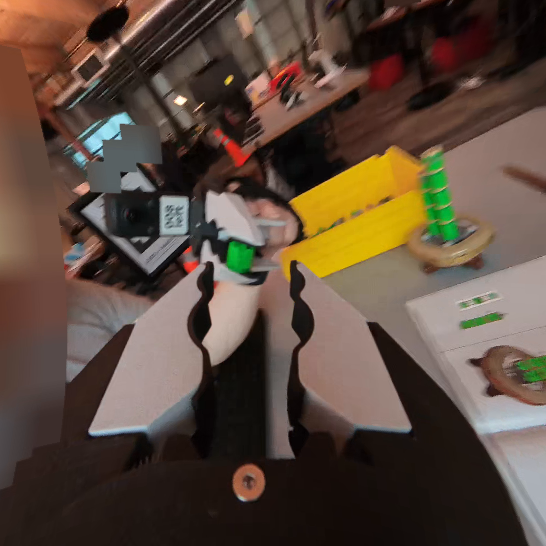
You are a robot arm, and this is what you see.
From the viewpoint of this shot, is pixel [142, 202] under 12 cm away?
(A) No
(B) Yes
(A)
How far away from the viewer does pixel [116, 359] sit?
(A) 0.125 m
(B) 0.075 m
(B)
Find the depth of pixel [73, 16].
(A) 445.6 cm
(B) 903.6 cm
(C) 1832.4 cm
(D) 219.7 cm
(A)
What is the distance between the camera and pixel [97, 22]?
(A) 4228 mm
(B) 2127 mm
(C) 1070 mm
(B)
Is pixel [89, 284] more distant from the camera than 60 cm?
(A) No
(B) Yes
(A)
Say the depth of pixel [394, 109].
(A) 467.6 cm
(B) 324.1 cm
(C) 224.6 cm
(B)
